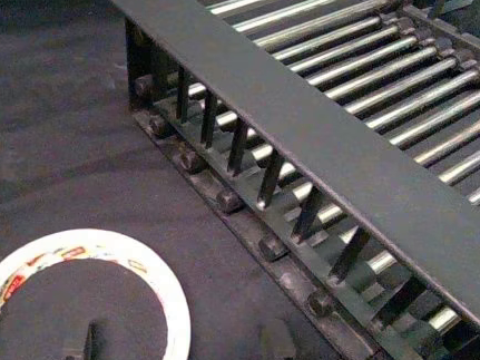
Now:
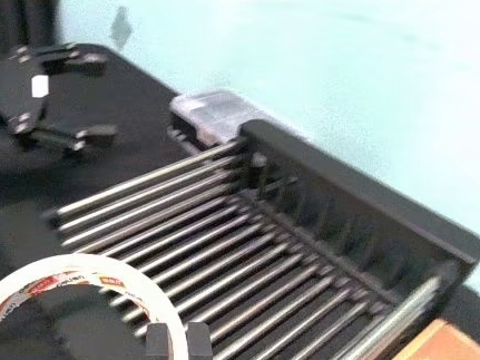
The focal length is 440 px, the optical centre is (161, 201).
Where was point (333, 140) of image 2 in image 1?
out of view
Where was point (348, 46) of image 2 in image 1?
out of view
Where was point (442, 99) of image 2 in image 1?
out of view
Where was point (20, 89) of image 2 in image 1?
out of view
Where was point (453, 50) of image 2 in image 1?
out of view
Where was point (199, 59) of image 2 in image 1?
out of view
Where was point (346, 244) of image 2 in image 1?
out of view
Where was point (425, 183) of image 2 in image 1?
out of view
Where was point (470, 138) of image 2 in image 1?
out of view
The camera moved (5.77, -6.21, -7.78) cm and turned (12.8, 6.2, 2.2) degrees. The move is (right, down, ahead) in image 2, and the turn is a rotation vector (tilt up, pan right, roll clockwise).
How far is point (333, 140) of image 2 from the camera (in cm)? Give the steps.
Match in image 1: out of view, so can't triangulate
Depth ≈ 47.0 cm
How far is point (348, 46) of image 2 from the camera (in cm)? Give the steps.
Match in image 1: out of view, so can't triangulate
Depth ≈ 42.0 cm
